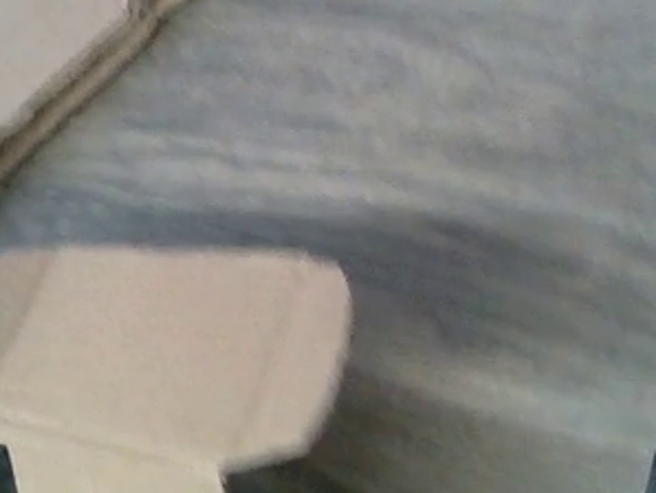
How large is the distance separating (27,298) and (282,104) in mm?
118

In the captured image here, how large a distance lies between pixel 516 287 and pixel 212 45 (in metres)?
0.18

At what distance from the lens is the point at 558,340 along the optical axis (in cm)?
23.9

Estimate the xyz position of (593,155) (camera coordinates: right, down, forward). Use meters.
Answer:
(0.078, -0.027, 0.252)

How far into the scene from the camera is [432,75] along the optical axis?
29.3 centimetres

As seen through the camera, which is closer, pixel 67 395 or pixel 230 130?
pixel 67 395

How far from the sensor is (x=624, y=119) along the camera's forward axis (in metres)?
0.25

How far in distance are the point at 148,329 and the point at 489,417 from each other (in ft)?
0.32

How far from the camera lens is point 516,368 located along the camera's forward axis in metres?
0.24

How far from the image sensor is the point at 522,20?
0.923ft

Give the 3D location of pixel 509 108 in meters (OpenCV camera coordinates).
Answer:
(0.058, -0.044, 0.272)

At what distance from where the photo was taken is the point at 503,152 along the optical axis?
26.8 cm

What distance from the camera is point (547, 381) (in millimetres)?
237

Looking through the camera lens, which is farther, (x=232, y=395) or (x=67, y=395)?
(x=67, y=395)

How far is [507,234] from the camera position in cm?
25.8

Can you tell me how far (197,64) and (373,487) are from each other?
0.641ft

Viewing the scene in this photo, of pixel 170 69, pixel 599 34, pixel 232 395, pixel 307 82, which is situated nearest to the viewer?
pixel 232 395

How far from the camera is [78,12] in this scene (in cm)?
39.9

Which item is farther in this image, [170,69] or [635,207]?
[170,69]

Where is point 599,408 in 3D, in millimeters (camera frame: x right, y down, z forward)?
(71, 42, 227)

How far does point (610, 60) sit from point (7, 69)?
11.28 inches

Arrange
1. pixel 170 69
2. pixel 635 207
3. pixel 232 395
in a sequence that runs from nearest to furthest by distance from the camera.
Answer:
pixel 232 395 < pixel 635 207 < pixel 170 69
